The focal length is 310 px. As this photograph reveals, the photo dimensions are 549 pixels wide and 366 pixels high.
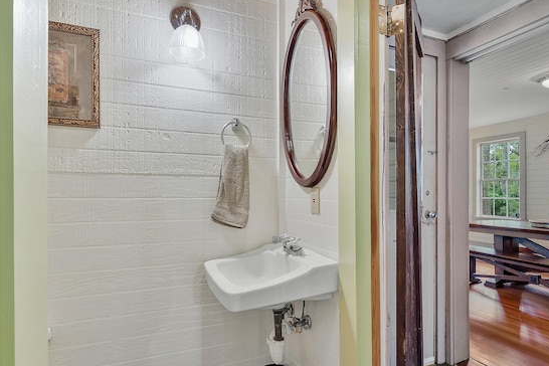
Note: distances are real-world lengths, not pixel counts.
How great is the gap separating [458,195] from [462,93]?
2.22ft

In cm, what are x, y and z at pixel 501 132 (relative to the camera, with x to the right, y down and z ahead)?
(412, -92, 576)

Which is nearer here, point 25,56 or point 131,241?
point 25,56

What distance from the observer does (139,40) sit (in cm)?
156

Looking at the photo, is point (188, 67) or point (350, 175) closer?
point (350, 175)

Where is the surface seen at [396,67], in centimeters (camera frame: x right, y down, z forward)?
(45, -42, 117)

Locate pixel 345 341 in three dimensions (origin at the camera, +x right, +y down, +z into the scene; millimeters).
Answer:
(279, 626, 1215)

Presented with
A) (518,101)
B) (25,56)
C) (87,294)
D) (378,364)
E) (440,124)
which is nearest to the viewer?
(25,56)

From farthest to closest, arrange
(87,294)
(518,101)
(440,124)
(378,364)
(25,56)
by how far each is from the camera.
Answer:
1. (518,101)
2. (440,124)
3. (87,294)
4. (378,364)
5. (25,56)

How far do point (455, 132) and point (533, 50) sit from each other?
1.46m

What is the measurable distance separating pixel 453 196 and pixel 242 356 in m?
1.63

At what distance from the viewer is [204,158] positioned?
65.5 inches

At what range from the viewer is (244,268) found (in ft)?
5.29

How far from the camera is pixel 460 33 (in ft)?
6.69

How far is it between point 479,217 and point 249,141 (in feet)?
19.7

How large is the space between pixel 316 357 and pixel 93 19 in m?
1.90

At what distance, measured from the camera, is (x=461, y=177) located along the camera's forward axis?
2.05 meters

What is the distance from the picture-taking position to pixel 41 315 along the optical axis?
1.88 ft

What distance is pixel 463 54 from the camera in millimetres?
2025

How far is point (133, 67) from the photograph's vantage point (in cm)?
154

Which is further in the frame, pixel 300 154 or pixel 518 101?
pixel 518 101

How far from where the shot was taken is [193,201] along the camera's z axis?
5.37ft

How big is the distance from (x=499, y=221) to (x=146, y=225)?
4409 mm
